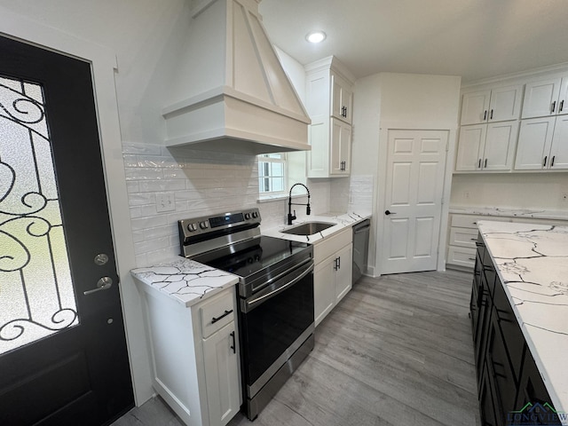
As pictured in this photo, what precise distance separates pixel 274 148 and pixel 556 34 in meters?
2.80

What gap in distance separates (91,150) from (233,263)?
3.18 feet

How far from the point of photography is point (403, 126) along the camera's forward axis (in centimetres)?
309

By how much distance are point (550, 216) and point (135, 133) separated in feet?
14.5

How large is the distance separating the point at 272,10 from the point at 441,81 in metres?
2.40

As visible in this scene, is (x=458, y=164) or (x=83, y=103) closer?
(x=83, y=103)

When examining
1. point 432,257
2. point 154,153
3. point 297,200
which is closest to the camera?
point 154,153

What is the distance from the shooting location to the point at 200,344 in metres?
1.14

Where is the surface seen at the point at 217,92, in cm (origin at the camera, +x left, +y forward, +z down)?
(33, 122, -61)

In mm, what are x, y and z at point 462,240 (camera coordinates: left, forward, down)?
(-2538, 3414, 397)

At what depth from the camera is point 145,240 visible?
1465mm

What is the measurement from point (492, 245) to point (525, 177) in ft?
9.28

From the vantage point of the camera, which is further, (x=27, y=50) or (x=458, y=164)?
(x=458, y=164)

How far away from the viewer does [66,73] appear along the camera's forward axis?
1130mm

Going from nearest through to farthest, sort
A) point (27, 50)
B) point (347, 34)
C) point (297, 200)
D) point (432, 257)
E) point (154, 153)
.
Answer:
point (27, 50) → point (154, 153) → point (347, 34) → point (297, 200) → point (432, 257)

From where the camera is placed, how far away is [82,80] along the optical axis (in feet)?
3.87

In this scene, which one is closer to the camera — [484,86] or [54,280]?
[54,280]

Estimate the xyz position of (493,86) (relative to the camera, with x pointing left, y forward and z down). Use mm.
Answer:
(-2742, 3156, -1659)

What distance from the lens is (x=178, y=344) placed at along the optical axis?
1.24m

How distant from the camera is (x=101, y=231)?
4.21 ft

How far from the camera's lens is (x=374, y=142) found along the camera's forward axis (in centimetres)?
313

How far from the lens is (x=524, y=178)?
338 cm

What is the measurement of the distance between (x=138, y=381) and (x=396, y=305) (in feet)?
7.85
